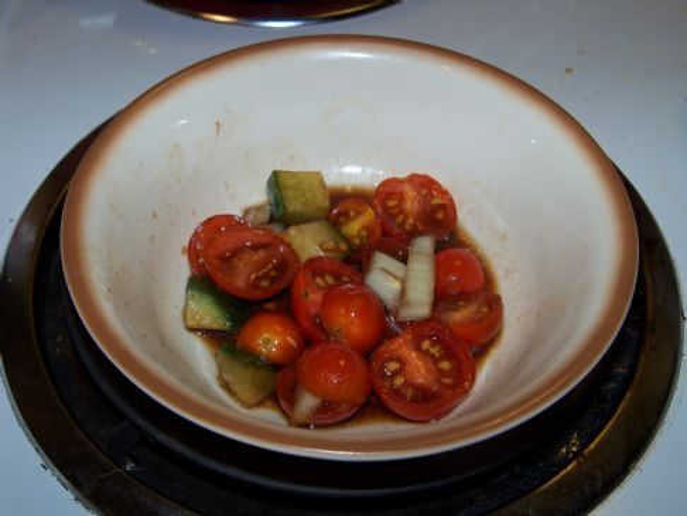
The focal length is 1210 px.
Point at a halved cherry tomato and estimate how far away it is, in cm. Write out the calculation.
Location: (423, 372)
Opposite edges: (373, 388), (471, 355)
Span in the image = √((471 − 373)² + (388 − 355)²) = 103 px
Physical span ≈ 2.8 cm
Distance = focal length × physical span / span in the image = 1210 × 2.8 / 103 = 32.9 cm
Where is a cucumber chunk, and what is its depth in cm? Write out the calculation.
Location: (212, 307)
Opposite edges: (187, 294), (242, 323)
Span in the image = √((242 − 187)² + (323 − 294)²) = 62 px
Physical span ≈ 1.8 cm
Distance = focal length × physical span / span in the image = 1210 × 1.8 / 62 = 35.1 cm
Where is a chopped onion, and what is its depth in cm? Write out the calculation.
Location: (419, 282)
Opposite edges: (413, 320), (424, 236)
Span in the image = √((424 − 413)² + (320 − 236)²) = 85 px
Physical span ≈ 2.4 cm
Distance = focal length × physical span / span in the image = 1210 × 2.4 / 85 = 34.2 cm
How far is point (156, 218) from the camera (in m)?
0.36
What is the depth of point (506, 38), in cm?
45.1
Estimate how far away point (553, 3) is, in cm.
46.9
